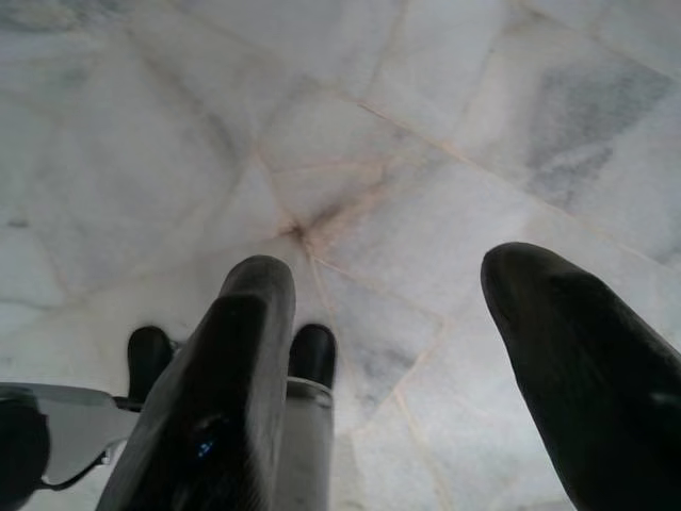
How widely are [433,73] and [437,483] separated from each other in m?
0.613

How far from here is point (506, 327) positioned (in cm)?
8.9

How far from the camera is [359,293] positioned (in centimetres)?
64.7

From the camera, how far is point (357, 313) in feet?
2.122

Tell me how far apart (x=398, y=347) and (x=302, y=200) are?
0.264m

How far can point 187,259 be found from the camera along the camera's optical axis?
0.669 meters

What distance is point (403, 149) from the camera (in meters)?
0.648

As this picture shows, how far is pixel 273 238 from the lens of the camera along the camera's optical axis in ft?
2.163

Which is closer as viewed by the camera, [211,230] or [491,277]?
[491,277]

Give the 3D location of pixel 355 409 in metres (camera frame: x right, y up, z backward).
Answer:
(0.022, -0.230, -0.647)

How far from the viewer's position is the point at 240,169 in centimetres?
66.5

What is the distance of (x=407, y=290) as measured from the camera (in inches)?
25.29

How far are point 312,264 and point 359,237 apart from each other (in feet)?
0.267

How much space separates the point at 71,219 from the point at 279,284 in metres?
0.738

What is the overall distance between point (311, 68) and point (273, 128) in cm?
11.0

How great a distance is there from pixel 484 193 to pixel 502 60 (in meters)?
0.203

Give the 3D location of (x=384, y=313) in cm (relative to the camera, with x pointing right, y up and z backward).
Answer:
(6.5, -8.6, -64.4)

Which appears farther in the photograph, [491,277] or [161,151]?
[161,151]

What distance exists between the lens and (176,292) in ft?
2.194

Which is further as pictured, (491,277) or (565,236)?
(565,236)

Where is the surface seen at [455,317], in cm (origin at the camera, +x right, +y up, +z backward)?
(16.9, -9.2, -63.7)
